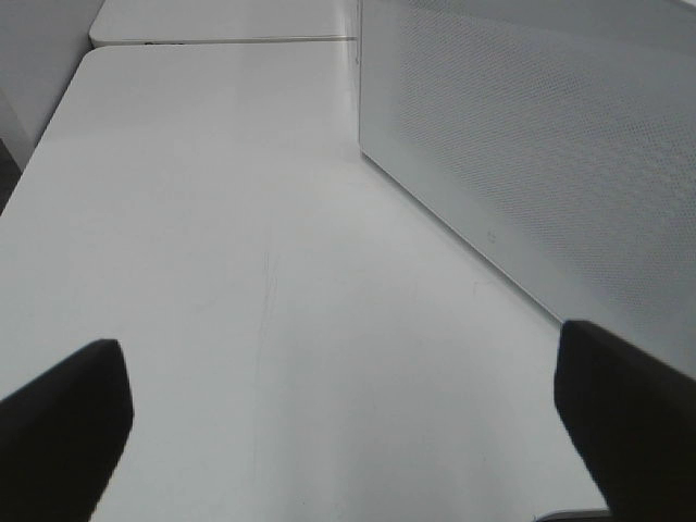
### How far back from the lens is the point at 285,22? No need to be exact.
~71cm.

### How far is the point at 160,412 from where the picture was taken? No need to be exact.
~37cm.

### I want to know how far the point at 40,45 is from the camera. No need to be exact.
~58cm.

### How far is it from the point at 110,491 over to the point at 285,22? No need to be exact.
~58cm.

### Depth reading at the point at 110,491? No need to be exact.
~34cm.

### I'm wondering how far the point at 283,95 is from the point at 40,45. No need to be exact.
~26cm.

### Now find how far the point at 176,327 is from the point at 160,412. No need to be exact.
~7cm.

